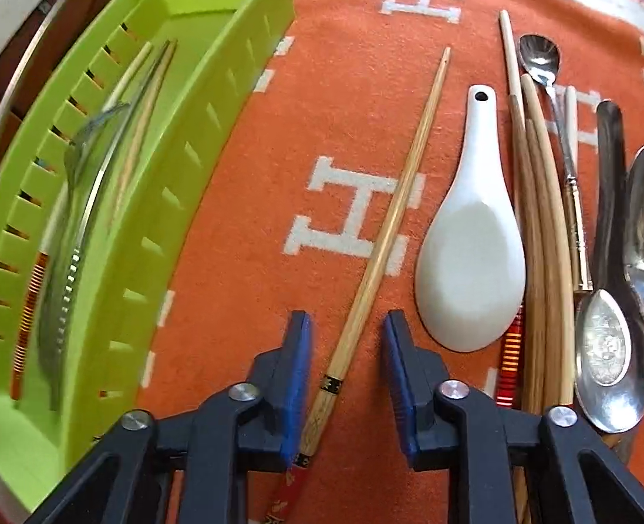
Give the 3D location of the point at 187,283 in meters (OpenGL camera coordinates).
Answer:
(-0.058, -0.010, -0.147)

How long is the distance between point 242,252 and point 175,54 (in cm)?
14.4

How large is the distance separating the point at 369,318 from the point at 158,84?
17.5 cm

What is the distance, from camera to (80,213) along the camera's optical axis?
0.165 meters

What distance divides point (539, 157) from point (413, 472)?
0.137 metres

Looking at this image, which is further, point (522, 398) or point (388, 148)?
point (388, 148)

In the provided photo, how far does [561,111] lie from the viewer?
13.8cm

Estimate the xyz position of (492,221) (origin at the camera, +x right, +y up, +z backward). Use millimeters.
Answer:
(59, 13, -115)

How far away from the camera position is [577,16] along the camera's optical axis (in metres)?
0.148

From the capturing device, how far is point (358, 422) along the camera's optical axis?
123 millimetres

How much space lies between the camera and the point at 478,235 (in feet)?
0.380

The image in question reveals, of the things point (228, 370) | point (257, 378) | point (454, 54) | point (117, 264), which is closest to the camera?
point (257, 378)

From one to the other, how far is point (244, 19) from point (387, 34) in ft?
0.266

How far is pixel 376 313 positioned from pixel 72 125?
19.9 cm

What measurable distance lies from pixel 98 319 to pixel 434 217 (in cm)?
13.0

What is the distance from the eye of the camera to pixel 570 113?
13.6cm

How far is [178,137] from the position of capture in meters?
0.122

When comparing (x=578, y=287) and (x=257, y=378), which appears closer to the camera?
(x=257, y=378)

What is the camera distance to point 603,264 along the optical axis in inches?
4.35

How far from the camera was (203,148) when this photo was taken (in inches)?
5.65

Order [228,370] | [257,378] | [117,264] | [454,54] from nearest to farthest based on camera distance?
1. [257,378]
2. [117,264]
3. [228,370]
4. [454,54]

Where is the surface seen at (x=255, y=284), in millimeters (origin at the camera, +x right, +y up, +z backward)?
(-26, -9, -142)

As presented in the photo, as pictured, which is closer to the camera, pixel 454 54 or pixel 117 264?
pixel 117 264
